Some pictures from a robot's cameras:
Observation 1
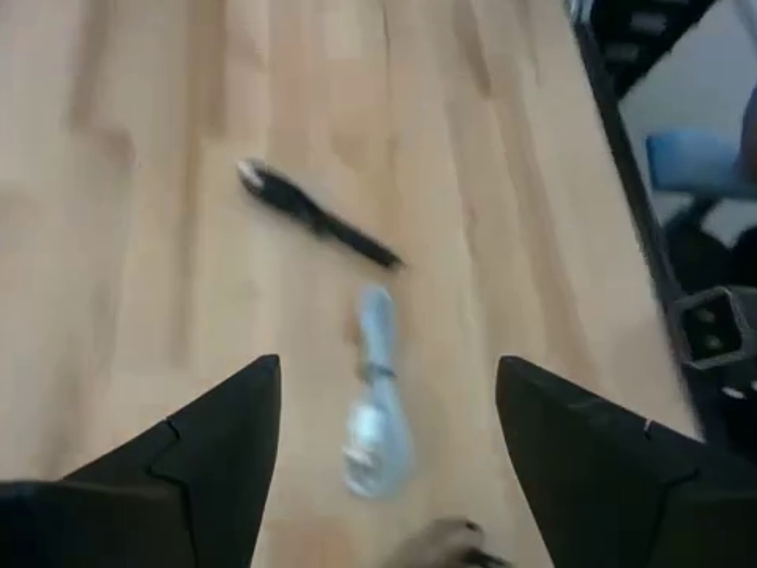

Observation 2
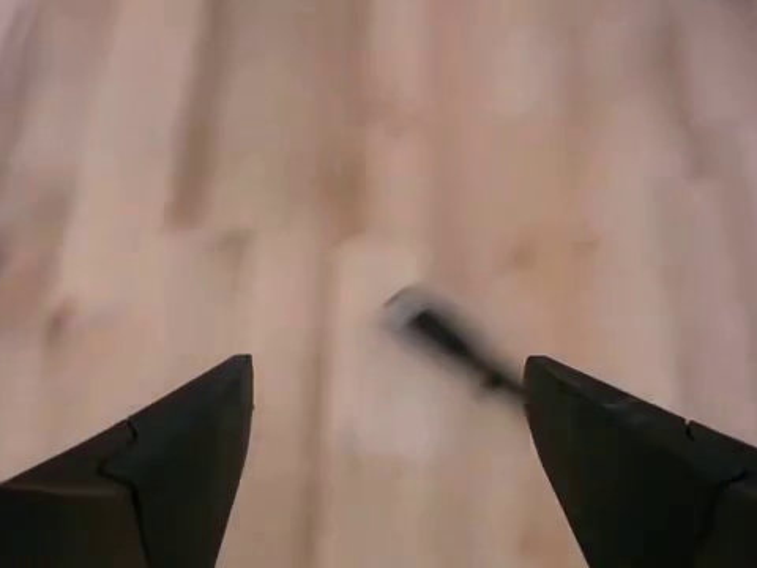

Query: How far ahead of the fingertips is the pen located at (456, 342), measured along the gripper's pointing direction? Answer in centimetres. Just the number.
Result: 17.2
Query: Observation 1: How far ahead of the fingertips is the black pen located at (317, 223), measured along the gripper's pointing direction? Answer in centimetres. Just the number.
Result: 26.7
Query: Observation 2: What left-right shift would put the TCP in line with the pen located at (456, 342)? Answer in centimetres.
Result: right: 5.4
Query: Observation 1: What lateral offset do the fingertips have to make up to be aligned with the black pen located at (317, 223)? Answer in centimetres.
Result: left: 3.1
